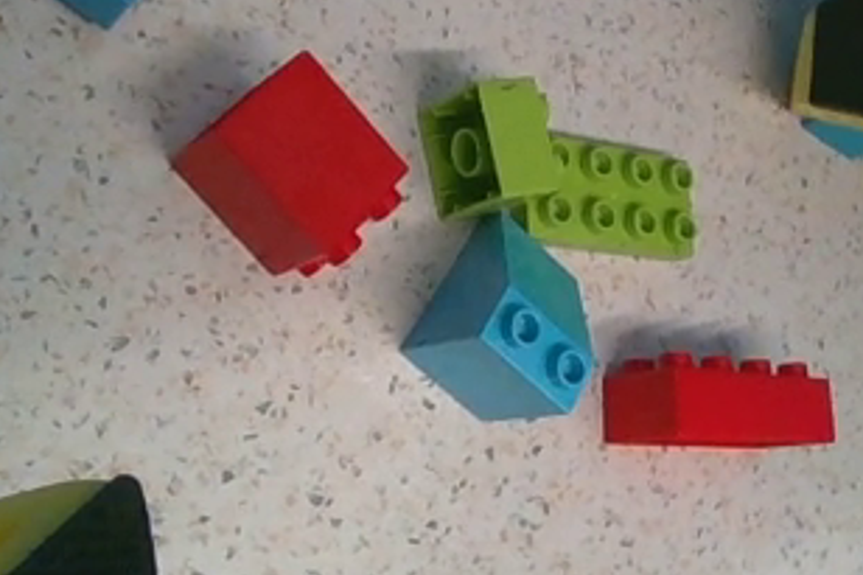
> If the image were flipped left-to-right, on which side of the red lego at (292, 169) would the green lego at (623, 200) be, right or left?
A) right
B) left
B
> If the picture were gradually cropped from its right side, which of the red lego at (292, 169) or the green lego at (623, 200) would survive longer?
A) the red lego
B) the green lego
A
